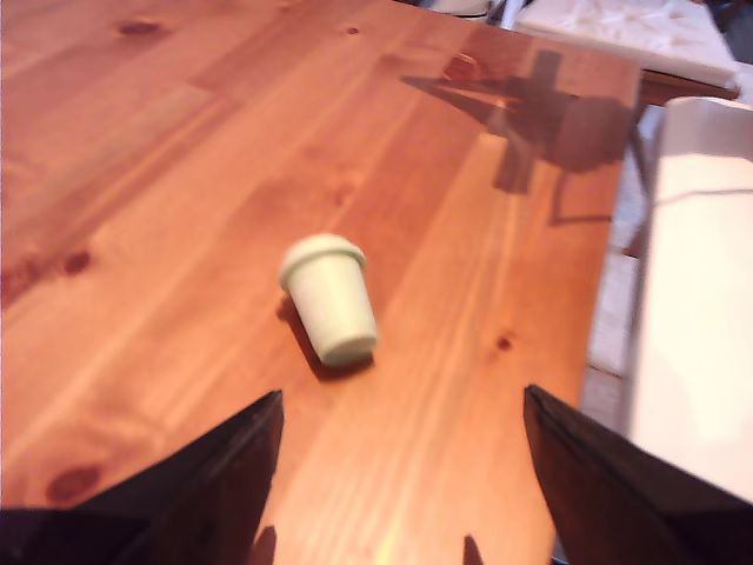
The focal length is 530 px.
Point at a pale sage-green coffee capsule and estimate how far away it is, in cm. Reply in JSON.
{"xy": [327, 298], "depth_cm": 20.2}
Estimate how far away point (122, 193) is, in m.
0.27
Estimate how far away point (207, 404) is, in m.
0.20
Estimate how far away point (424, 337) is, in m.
0.23
